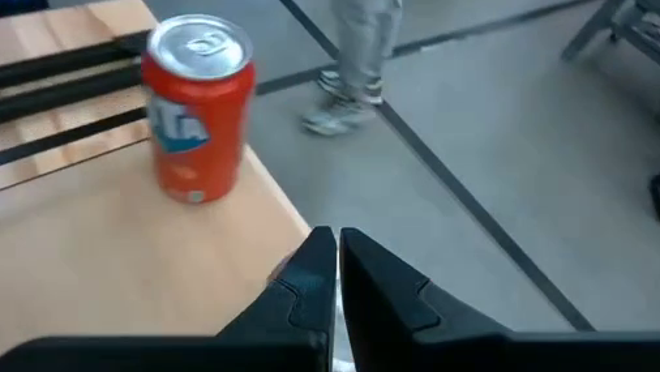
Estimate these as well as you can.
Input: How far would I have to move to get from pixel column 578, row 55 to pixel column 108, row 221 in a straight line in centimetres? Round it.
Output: Around 296 cm
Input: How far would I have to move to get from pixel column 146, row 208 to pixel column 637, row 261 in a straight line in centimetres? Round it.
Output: Around 201 cm
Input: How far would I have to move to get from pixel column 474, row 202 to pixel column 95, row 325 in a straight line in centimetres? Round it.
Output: Around 164 cm
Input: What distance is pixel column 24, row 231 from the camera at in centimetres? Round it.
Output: Around 26 cm
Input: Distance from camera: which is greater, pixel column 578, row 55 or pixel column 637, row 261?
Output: Pixel column 578, row 55
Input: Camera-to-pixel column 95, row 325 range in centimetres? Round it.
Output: Around 25 cm
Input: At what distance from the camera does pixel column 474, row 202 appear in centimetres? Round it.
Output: Around 172 cm
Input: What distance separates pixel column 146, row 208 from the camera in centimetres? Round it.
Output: Around 30 cm
